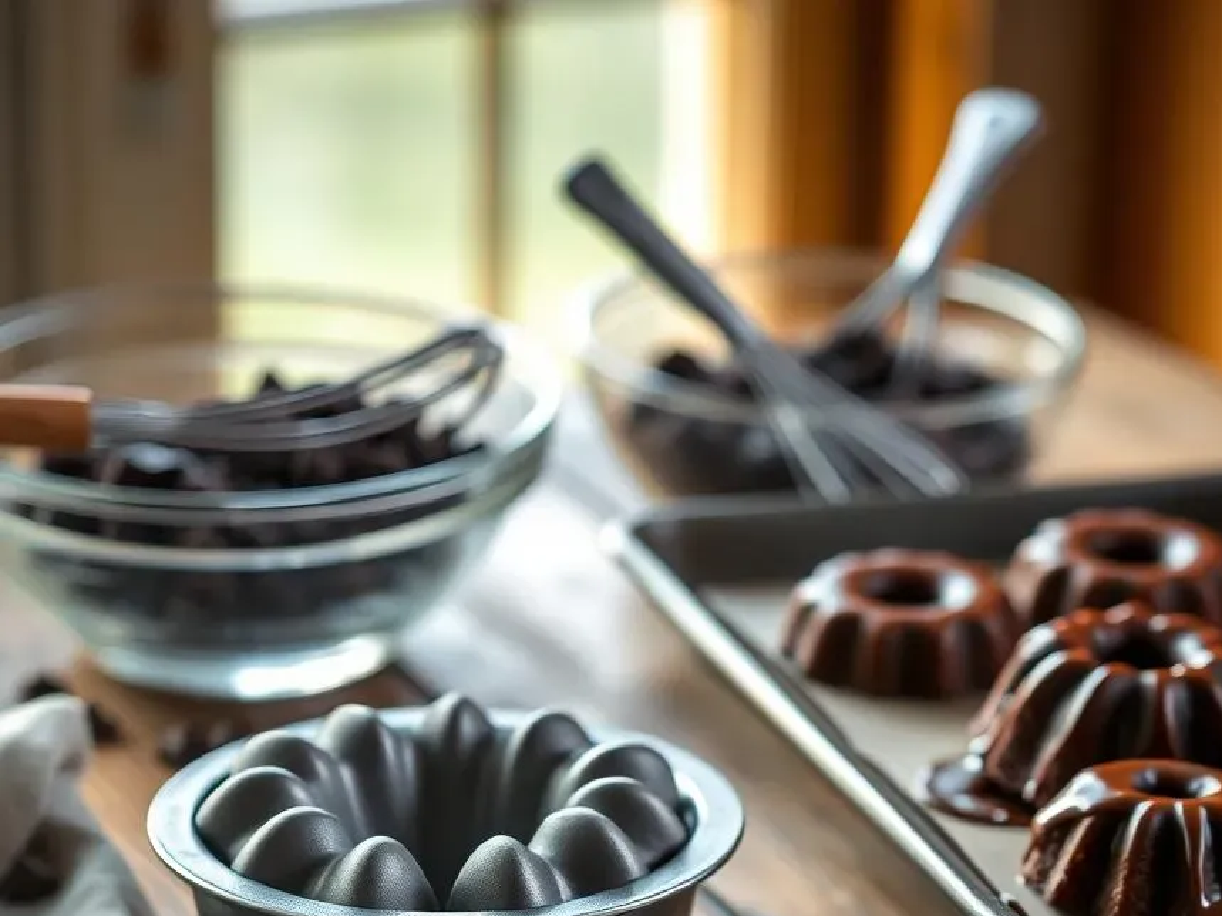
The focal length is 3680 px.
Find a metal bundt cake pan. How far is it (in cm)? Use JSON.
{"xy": [436, 864], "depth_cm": 96.3}
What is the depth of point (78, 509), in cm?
108.1
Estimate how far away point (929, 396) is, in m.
1.339
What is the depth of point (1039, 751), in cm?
104.1
